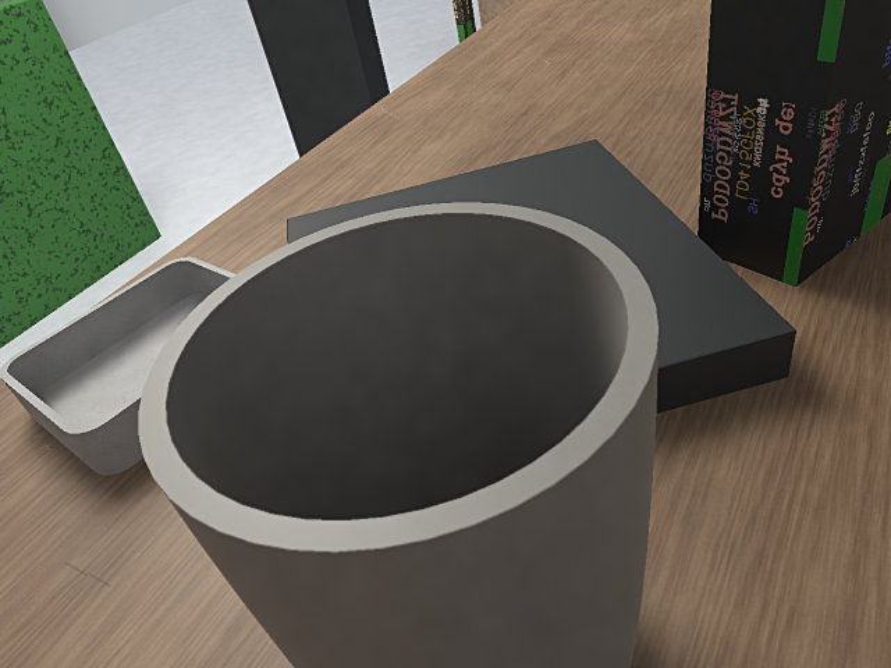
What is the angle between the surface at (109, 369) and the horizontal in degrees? ~0 deg
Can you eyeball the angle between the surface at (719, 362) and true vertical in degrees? ~0 deg
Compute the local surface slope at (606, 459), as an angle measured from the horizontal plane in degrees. ~90 deg
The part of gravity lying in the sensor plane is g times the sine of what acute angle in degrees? ~52 deg
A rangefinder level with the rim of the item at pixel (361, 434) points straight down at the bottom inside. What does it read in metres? ~0.110 meters
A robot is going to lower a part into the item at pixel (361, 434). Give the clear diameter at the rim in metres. ~0.077 meters
